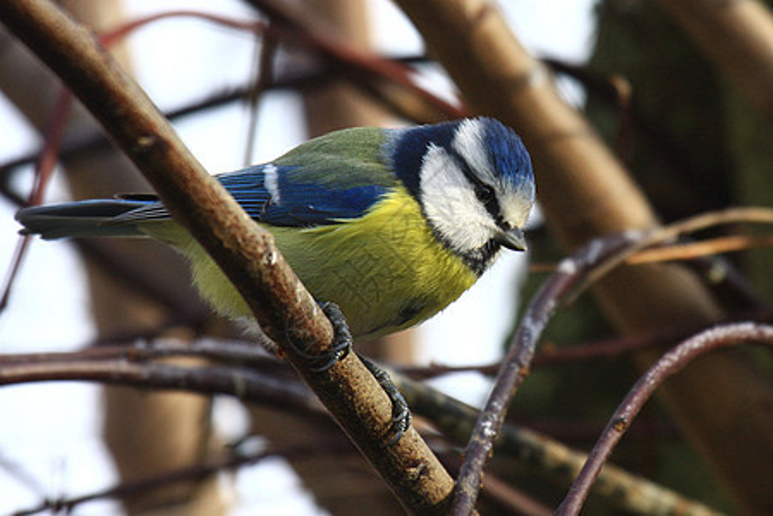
[INFO] camera depth of the blue tit at pixel (356, 217): 30 cm.
[INFO] camera depth of the point at (249, 198): 31 cm.
[INFO] camera depth of the point at (383, 181): 31 cm.
[INFO] camera depth of the point at (696, 394): 33 cm.
[INFO] camera depth of the point at (445, 258): 30 cm.
